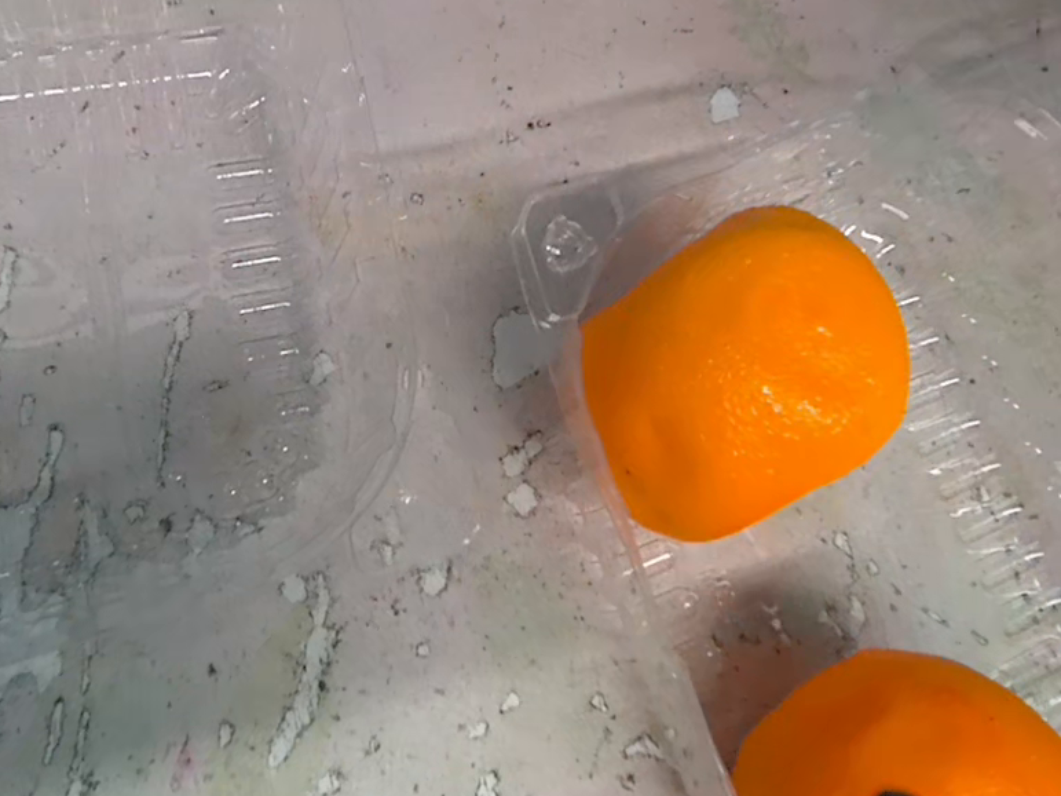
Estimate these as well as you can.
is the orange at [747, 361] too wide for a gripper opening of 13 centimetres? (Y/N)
N
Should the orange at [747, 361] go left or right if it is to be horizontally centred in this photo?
left
